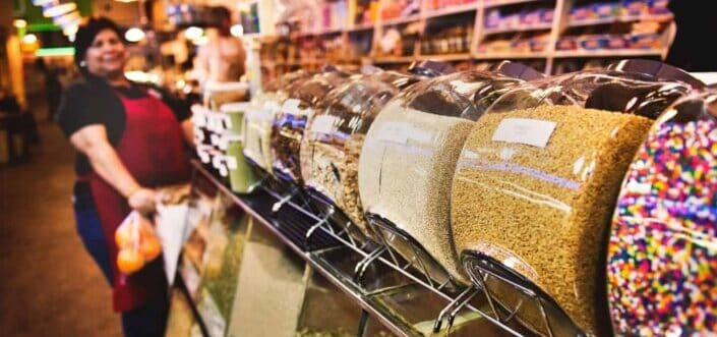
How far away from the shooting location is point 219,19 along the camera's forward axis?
3496 millimetres

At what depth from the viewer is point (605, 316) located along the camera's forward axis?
54 centimetres

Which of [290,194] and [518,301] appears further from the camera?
[290,194]

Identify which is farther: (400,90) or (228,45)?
(228,45)

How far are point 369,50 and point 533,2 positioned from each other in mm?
2007

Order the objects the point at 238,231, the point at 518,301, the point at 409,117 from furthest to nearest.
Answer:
the point at 238,231, the point at 409,117, the point at 518,301

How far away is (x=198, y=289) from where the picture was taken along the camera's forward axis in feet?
6.49

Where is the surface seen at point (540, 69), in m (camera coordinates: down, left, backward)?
(-0.64, -1.18, -3.20)

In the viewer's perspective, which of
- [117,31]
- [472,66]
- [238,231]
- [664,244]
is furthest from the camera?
[472,66]

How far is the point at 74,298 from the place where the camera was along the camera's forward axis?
3207 millimetres

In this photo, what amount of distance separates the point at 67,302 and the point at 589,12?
3.65 m

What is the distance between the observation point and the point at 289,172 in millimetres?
1158

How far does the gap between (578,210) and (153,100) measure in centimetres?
286

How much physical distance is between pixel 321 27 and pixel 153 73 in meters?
2.45

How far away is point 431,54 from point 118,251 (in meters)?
2.66

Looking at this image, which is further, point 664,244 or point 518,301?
point 518,301

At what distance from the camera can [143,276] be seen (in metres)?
2.91

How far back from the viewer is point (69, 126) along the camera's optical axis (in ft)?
8.98

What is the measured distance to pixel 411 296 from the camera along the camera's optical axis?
2.88 ft

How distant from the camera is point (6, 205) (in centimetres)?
519

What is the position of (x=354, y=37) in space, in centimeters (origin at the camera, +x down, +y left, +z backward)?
(-135, 4, -507)

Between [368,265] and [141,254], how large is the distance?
2.36 m

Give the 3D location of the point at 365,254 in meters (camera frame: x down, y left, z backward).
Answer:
(0.17, -0.01, -0.97)
